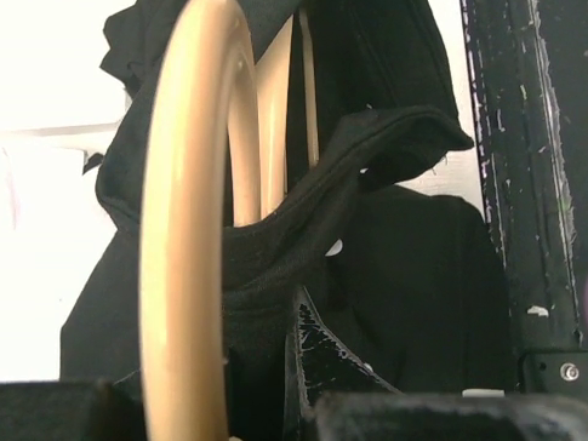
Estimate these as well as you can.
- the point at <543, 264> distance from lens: 38 centimetres
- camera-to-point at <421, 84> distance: 20 centimetres
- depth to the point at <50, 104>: 41 centimetres
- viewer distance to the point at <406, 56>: 20 centimetres
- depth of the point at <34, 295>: 32 centimetres
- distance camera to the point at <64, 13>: 45 centimetres
